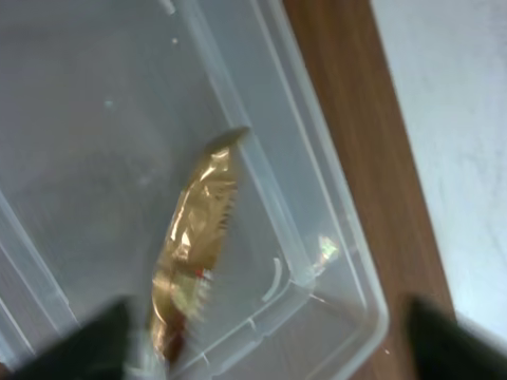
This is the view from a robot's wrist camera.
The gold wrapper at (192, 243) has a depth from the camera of 27.1 cm.
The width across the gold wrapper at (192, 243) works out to 4.4 cm.
